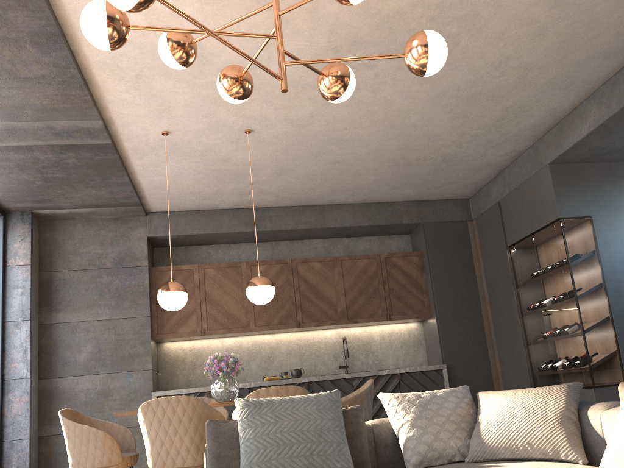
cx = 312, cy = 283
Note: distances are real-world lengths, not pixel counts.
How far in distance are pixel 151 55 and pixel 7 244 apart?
3.29 metres

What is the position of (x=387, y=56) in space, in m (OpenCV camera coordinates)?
(0.33, -1.00, 2.37)

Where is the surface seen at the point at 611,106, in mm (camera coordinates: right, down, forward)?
(2461, -1455, 4422)

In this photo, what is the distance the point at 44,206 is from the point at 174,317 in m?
1.83

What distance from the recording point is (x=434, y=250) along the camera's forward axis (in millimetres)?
6786

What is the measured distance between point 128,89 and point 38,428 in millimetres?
3804

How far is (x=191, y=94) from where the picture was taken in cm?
406

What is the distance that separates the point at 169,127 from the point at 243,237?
236 centimetres

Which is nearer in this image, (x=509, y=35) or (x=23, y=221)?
(x=509, y=35)

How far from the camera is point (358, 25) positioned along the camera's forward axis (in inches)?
137

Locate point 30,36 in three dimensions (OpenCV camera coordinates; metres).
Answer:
(-1.68, -1.47, 3.21)

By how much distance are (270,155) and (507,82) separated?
2196mm

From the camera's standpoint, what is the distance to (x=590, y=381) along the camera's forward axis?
16.1 feet

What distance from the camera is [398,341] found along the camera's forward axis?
699 centimetres

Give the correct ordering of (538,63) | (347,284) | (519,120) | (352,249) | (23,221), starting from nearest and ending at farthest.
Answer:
(538,63), (519,120), (23,221), (347,284), (352,249)

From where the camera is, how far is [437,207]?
6.94 meters

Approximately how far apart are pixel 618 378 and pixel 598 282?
906mm

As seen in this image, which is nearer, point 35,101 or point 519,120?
point 35,101

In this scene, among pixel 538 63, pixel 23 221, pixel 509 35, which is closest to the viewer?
pixel 509 35

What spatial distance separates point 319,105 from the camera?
14.4ft

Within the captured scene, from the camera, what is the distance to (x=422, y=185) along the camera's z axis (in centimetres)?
641

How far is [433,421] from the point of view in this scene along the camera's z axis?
8.62 ft

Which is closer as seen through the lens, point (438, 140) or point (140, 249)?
point (438, 140)
